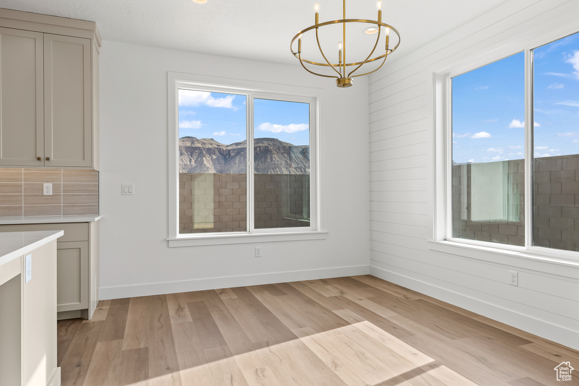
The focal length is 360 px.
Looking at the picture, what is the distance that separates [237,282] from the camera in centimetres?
420

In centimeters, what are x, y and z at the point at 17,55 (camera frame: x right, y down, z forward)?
(-234, -118, 312)

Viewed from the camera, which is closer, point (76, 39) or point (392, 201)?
point (76, 39)

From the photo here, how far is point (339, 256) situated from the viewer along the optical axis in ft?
15.4

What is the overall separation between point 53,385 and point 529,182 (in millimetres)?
3486

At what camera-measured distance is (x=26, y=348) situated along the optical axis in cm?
157

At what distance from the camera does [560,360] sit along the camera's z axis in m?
2.34

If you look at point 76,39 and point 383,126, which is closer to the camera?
point 76,39

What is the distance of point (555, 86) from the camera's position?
2748mm

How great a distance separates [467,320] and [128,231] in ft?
10.9

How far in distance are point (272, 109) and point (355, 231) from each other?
1909mm

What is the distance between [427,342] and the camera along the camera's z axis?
2.64 meters

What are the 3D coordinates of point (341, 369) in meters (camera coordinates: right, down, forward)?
(0.33, 1.10, 2.27)

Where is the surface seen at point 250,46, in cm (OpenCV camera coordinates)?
(-42, -157, 388)

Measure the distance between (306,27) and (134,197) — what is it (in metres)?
2.44

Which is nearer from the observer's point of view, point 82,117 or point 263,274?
point 82,117

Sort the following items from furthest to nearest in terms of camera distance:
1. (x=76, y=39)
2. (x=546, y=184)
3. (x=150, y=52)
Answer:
(x=150, y=52) → (x=76, y=39) → (x=546, y=184)

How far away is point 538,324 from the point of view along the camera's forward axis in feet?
9.02

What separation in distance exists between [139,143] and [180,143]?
0.46 m

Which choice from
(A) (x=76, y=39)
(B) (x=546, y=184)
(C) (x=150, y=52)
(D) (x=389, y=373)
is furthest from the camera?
(C) (x=150, y=52)

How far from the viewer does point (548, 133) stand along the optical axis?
9.11ft

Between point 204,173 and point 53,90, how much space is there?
1.65 metres

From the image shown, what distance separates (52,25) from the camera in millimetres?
3201
